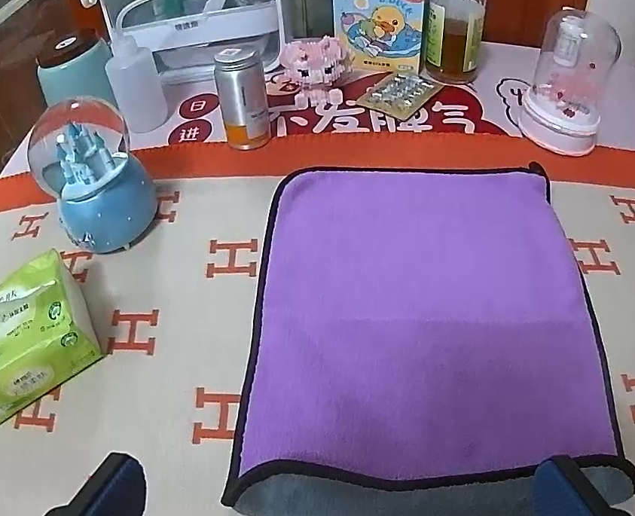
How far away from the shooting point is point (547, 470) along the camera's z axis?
9.3cm

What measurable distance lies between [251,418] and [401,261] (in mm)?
183

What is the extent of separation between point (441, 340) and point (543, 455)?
11.9 centimetres

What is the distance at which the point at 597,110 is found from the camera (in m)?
0.48

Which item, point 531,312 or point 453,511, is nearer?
point 453,511

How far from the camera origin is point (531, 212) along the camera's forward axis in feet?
1.39

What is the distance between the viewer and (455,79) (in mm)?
592

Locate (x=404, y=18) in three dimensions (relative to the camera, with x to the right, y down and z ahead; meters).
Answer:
(0.110, -0.323, 0.553)

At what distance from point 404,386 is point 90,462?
249 mm

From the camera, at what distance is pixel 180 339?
1.199ft

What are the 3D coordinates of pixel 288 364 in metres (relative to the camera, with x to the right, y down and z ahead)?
(-0.022, 0.079, 0.341)

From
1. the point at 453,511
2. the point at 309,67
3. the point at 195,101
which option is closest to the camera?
the point at 453,511

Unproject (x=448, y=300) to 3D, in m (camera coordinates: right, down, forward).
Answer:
(0.107, 0.033, 0.369)

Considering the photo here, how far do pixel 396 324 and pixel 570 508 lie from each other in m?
0.28

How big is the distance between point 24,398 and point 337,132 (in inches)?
16.70

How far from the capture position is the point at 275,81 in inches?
24.40

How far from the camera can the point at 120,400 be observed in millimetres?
333

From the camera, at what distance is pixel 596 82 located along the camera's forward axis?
43.9 centimetres

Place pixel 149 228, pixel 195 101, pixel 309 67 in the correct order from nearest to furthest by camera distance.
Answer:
pixel 149 228
pixel 309 67
pixel 195 101

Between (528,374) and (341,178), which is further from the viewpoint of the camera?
(341,178)

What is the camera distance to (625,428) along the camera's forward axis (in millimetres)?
289

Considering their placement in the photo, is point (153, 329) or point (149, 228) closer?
point (153, 329)

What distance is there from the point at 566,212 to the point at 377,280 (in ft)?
0.74
